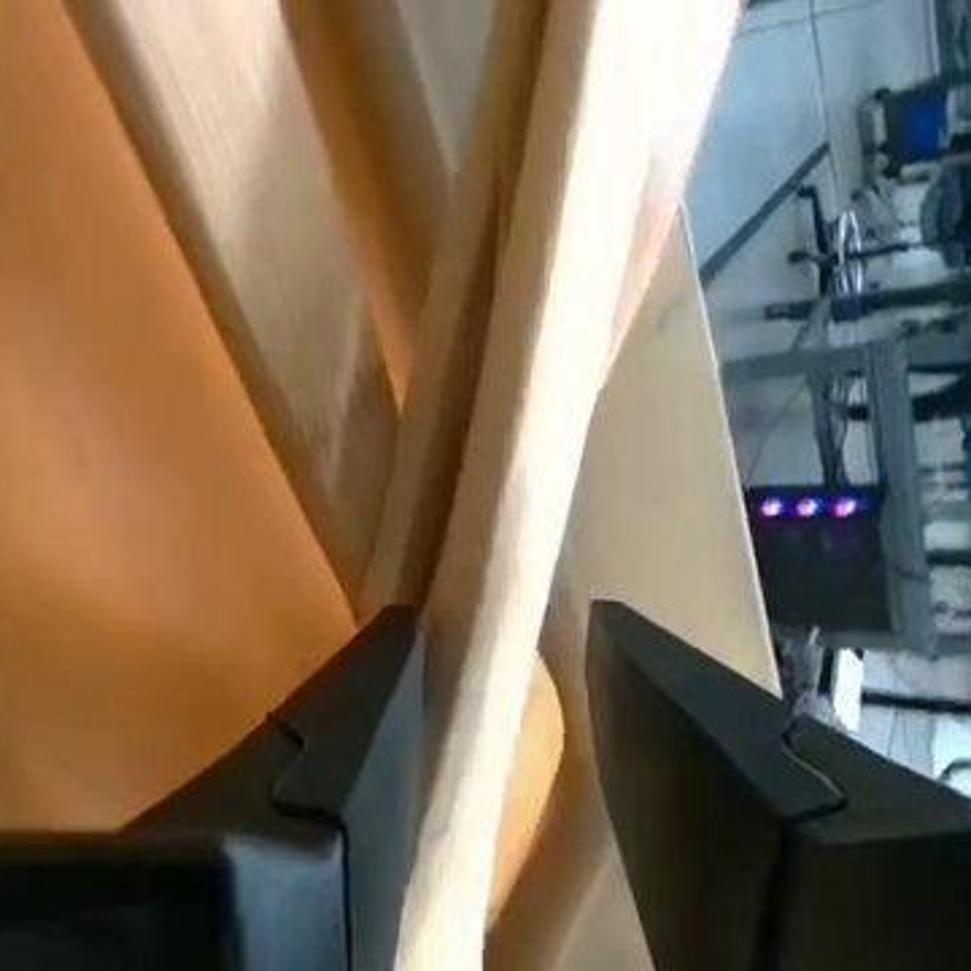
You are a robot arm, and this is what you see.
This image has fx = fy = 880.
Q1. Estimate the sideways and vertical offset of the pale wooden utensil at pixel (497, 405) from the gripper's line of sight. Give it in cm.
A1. 0.4 centimetres left, 3.0 centimetres up.

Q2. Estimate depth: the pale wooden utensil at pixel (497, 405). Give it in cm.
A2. 9.7 centimetres.

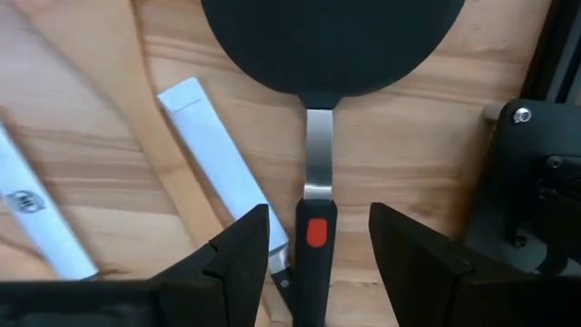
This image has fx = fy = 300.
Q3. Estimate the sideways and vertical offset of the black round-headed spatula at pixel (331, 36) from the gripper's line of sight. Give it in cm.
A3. 0.9 centimetres right, 6.4 centimetres up.

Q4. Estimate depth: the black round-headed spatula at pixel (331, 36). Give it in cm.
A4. 16.6 centimetres.

